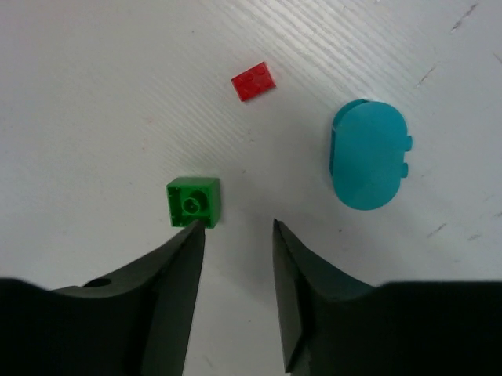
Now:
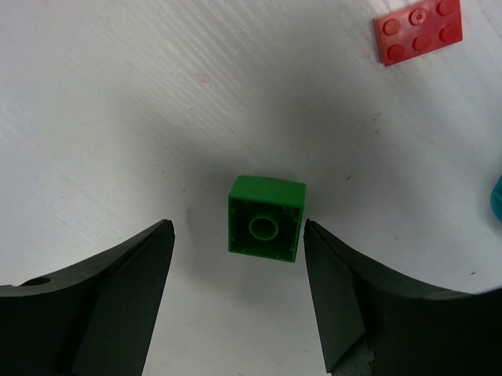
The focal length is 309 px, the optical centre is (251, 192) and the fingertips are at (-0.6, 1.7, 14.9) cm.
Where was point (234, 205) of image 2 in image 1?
[171, 192]
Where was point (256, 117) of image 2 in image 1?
[182, 139]
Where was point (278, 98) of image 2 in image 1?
[193, 127]
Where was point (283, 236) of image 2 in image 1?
[203, 210]
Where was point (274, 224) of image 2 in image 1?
[196, 201]
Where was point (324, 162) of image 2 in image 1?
[226, 162]
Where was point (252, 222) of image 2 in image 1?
[183, 203]
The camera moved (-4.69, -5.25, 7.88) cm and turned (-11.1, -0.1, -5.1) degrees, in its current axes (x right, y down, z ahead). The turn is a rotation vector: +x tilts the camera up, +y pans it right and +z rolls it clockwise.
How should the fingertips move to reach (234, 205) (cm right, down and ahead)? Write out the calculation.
Match in image 1: (171, 192)
Lens distortion: small
Corrected for the turn = (171, 192) rotated by (11.1, 0.1, 5.1) degrees = (173, 124)
Disparity in y = 124 - 205 = -81 px
Pixels from centre = 124 - 192 = -68 px
Depth = (focal length * move down - pixels from centre * move ahead) / disparity = (309 * (-5.25) - (-68) * 7.88) / (-81) = (-1622.25 - (-535.84)) / (-81) = -1086.41 / (-81) = 13.4 cm
Right of the camera = (x - centre x) * depth / focal length = (234 - 251) * 13.4 / 309 = -0.7 cm
Down from the camera = (y - centre y) * depth / focal length = (205 - 192) * 13.4 / 309 = 0.6 cm
From the fingertips = (right, down, depth) - fingertips = (-0.7, 0.6, 13.4) - (-0.6, 1.7, 14.9) = (-0.1, -1.1, -1.5) cm
Between the fingers? no
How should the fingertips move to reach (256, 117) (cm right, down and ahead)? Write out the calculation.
Match in image 1: (182, 139)
Lens distortion: small
Corrected for the turn = (182, 139) rotated by (11.1, 0.1, 5.1) degrees = (187, 68)
Disparity in x = 187 - 256 = -69 px
Pixels from centre = 187 - 251 = -64 px
Depth = (focal length * move right - pixels from centre * move ahead) / disparity = (309 * (-4.69) - (-64) * 7.88) / (-69) = (-1449.21 - (-504.32)) / (-69) = -944.89 / (-69) = 13.7 cm
Right of the camera = (x - centre x) * depth / focal length = (256 - 251) * 13.7 / 309 = 0.2 cm
Down from the camera = (y - centre y) * depth / focal length = (117 - 192) * 13.7 / 309 = -3.3 cm
From the fingertips = (right, down, depth) - fingertips = (0.2, -3.3, 13.7) - (-0.6, 1.7, 14.9) = (0.8, -5.0, -1.2) cm
Between the fingers? no
